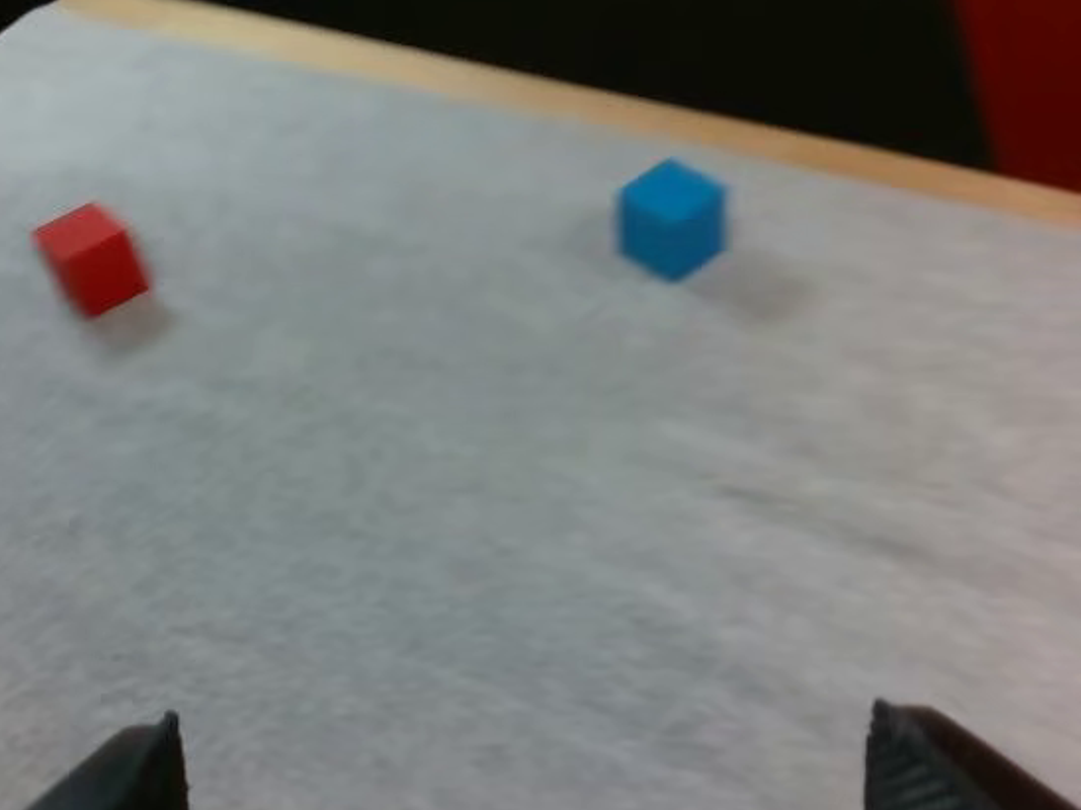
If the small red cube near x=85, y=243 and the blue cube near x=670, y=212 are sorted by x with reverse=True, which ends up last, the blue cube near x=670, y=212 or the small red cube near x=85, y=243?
The small red cube.

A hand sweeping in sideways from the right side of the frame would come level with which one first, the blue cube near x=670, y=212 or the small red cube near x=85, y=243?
The blue cube.

